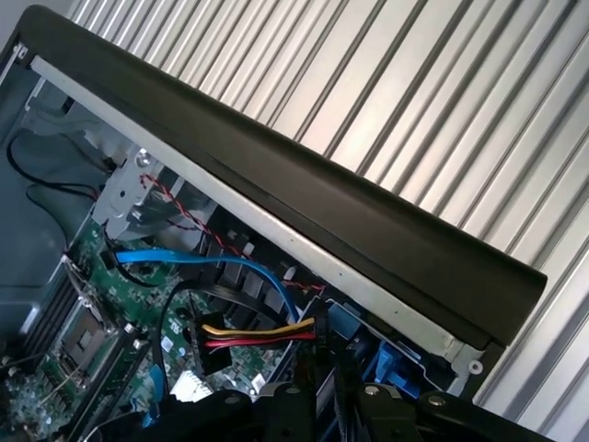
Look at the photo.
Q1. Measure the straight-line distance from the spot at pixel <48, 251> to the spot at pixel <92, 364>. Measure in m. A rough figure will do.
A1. about 0.14 m

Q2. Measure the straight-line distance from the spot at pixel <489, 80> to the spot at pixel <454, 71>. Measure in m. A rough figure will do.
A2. about 0.03 m

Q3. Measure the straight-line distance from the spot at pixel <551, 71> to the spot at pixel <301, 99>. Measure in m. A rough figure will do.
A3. about 0.22 m

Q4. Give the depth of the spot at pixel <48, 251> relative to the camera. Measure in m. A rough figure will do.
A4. about 0.42 m

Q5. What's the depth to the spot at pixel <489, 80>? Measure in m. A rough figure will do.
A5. about 0.31 m

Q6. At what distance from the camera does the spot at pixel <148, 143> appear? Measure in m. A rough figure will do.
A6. about 0.22 m

